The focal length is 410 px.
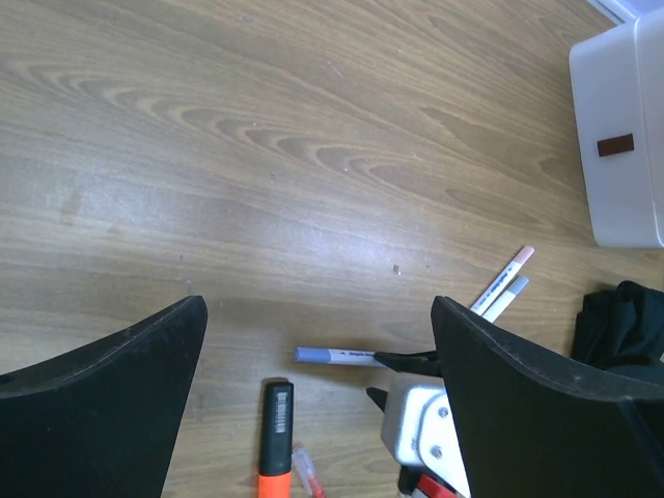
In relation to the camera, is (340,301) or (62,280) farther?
(340,301)

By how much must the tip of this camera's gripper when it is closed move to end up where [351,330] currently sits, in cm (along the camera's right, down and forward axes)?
(2.2, 5.2, 22.9)

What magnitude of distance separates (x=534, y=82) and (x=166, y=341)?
1.726 ft

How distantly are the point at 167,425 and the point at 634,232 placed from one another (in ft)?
1.919

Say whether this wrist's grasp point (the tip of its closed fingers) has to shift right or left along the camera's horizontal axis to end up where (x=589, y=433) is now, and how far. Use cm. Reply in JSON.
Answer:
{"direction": "right", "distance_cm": 4.4}

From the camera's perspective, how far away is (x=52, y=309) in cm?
27.0

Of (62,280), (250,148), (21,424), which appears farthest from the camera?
(250,148)

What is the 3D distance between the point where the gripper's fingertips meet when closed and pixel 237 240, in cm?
19.4

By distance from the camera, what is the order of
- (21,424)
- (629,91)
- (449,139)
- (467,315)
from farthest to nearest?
(629,91)
(449,139)
(467,315)
(21,424)

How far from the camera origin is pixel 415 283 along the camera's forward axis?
0.411 metres

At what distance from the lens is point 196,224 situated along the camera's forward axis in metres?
0.312

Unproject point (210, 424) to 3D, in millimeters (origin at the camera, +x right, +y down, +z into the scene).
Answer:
(-99, 136, 321)

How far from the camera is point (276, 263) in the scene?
0.342 m

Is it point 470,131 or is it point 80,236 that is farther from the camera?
point 470,131

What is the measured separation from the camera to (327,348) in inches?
14.43

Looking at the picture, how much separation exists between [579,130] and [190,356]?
0.573 m

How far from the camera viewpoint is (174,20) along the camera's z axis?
0.985 feet

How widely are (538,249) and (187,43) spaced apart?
440 mm

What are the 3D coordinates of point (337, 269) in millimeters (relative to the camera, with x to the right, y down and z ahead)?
(3, 14, 370)

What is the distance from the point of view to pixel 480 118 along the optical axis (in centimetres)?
44.7

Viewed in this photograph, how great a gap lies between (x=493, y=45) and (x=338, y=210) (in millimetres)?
276

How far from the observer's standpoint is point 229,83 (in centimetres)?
32.0

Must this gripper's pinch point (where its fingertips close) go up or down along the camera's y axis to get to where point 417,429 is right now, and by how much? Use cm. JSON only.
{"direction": "down", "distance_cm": 6.9}

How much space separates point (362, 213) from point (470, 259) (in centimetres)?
14.6

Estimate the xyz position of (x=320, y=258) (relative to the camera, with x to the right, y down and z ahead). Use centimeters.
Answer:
(-1.3, 0.4, 36.1)

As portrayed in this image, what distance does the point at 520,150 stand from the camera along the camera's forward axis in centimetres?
47.8

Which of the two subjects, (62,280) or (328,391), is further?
(328,391)
